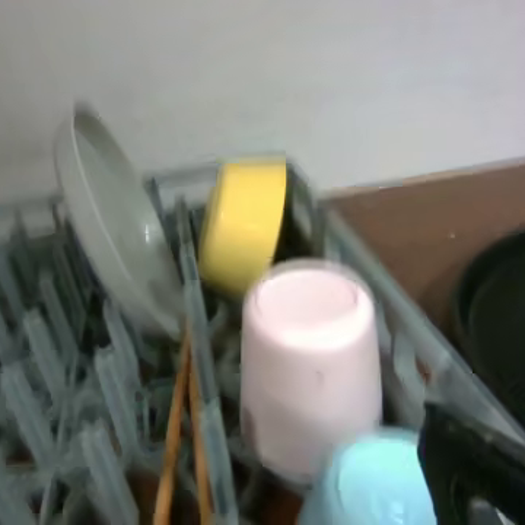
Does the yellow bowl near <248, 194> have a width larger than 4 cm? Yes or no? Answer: yes
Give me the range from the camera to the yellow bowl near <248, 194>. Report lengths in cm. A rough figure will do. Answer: 34 cm
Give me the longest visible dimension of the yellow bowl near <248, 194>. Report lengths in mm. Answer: 103 mm
